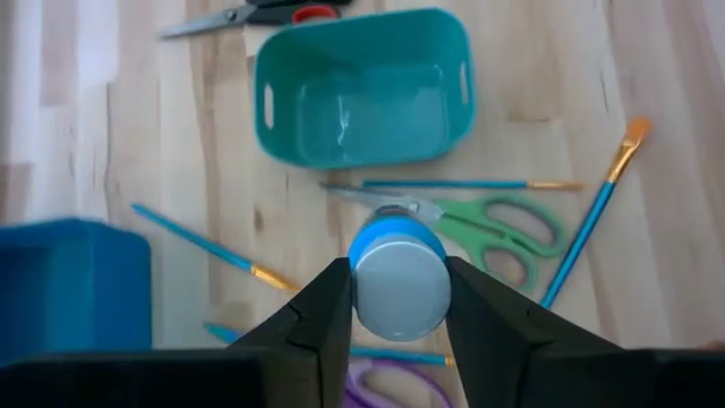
How far back from the blue paint pot at (x=399, y=279) is the point at (x=403, y=94) along the optical axis in cm? Reply in plain English.
Answer: By about 22 cm.
The blue paint pot at (x=399, y=279) is how far from the orange-tipped brush at (x=590, y=213) in cm? Reply in plain English.
Answer: About 24 cm, straight-line.
how far away is the point at (x=705, y=240) from the camera in this shot
(Unit: cm) Reply in plain English.
Answer: Close to 27 cm.
The orange-tipped brush at (x=590, y=213) — depth in cm? Reply in plain English.
Answer: 28 cm, roughly.
If you measured from the camera, would the green-handled scissors at (x=487, y=227) or the point at (x=312, y=326) be closer? Reply in plain English.
Answer: The point at (x=312, y=326).
